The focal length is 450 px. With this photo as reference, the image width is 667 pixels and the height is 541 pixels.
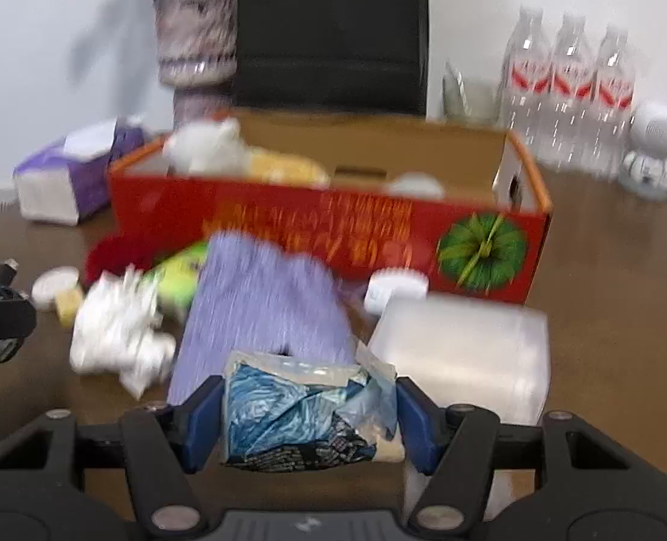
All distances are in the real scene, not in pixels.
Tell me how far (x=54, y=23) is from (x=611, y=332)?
1.096 m

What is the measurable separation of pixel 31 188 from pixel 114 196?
16.4 centimetres

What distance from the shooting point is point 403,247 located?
29.4 cm

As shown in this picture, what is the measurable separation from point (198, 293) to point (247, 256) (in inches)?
1.61

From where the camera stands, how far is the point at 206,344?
240 millimetres

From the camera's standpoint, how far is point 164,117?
2.556 feet

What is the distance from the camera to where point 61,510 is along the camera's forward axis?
0.049 metres

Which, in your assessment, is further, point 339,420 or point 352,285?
point 352,285

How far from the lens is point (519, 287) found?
0.287 m

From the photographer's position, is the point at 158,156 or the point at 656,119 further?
the point at 656,119

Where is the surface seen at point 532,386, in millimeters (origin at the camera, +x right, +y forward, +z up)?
(88, 180, -50)

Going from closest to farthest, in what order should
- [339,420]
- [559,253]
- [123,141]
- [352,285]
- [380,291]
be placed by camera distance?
[339,420], [380,291], [352,285], [559,253], [123,141]

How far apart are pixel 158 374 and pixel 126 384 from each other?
21 millimetres

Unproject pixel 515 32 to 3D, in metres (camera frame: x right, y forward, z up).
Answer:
(0.257, 0.527, 0.331)

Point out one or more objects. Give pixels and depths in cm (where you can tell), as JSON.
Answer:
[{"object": "green packet", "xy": [179, 277], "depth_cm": 28.3}, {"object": "clear plastic pack", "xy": [460, 358]}, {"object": "white lidded jar", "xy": [396, 289]}, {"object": "crumpled blue plastic packet", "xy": [303, 419], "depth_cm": 11.1}, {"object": "red cardboard box", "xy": [327, 226], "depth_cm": 30.0}, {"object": "purple cloth pouch", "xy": [266, 310], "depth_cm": 26.0}]

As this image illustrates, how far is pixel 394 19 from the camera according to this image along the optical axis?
48.8 cm

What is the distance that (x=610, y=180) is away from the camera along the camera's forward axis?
56.4cm

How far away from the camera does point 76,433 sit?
7.6 centimetres
